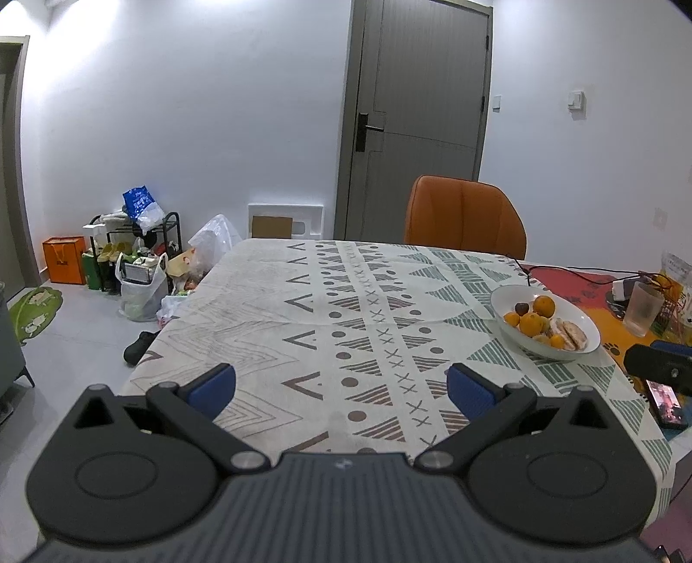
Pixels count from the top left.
What distance separates point (523, 120) from the camera? Answer in a sentence.
The camera is separated from point (523, 120) by 1.32 metres.
For this image, is the camera closer to point (583, 193) or not, when compared with point (324, 222)? Write 1 for yes and 0 for no.
1
Find the depth of point (545, 88). Answer in a sentence.
Point (545, 88) is at a depth of 1.08 metres.
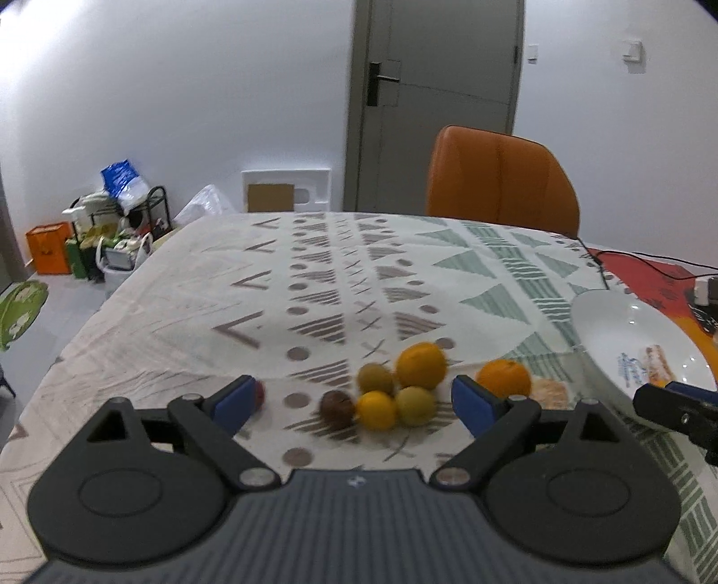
What distance separates point (377, 91) from the camera? Answer in a sentence.
The camera is separated from point (377, 91) by 1.40 metres.
For this image, is the camera closer to point (581, 345) or not, when compared with point (410, 61)? Write 1 for yes and 0 for no.
1
Find the depth of point (591, 163). Answer in a sentence.
Point (591, 163) is at a depth of 0.97 metres.
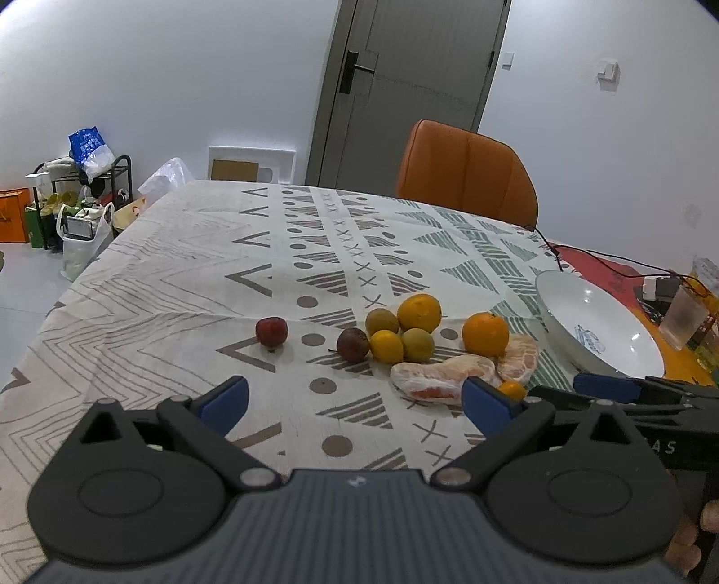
What distance separates point (304, 133) from the camera? Answer in a sentence.
The camera is separated from point (304, 133) by 1.54 metres.
For this image, is the camera closer to point (274, 345) or not, when compared with point (562, 347)? Write 1 for yes and 0 for no.
1
Find the depth of point (239, 39). Answer in a sentence.
Point (239, 39) is at a depth of 1.18 metres.
